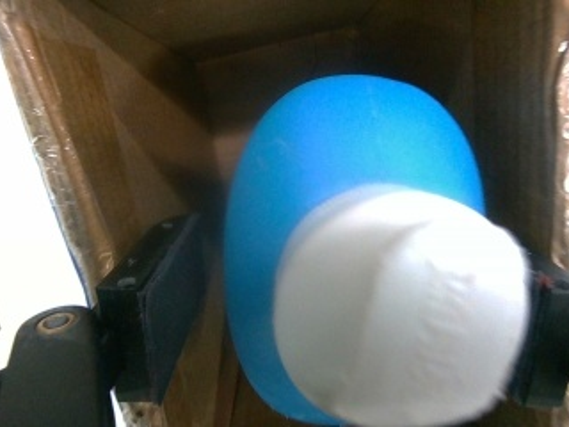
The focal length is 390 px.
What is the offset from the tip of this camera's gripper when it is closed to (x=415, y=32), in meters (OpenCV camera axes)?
(0.035, -0.069, 0.019)

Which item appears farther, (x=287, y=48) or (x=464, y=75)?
(x=287, y=48)

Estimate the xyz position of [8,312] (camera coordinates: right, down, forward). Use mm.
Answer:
(-199, 71, 274)

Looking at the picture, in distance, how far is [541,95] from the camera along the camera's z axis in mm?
76

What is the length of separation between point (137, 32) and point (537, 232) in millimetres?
127

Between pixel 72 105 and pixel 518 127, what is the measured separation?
95mm

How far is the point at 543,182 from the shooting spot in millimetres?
80

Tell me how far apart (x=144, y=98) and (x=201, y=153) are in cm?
6.9

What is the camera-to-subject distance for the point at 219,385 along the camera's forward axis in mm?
138

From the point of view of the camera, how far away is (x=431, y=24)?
4.68 inches

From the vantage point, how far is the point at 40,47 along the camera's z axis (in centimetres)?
7.0

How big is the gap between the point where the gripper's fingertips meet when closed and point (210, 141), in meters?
0.125

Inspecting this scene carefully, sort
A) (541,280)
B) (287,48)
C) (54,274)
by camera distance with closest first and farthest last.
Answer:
(541,280) → (287,48) → (54,274)

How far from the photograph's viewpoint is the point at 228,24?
0.148 metres

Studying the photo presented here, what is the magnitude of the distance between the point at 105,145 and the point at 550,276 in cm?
9.5

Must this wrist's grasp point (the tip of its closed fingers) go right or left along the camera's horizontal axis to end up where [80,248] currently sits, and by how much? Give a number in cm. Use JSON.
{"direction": "left", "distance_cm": 5.1}

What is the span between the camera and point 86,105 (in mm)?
84

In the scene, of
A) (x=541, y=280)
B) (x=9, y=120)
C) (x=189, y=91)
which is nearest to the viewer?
(x=541, y=280)

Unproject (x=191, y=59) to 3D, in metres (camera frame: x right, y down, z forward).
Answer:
(-0.049, -0.081, 0.201)

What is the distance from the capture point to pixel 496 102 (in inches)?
3.56

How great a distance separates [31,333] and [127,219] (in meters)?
0.031

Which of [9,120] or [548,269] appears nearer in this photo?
[548,269]

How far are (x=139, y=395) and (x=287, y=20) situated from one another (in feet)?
0.512

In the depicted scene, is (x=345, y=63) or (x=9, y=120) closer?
(x=345, y=63)

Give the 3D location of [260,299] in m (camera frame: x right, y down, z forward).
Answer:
(-0.004, 0.016, 0.070)

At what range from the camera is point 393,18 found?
0.483ft

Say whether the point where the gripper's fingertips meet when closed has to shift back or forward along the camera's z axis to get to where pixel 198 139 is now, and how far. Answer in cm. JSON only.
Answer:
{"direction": "forward", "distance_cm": 7.5}
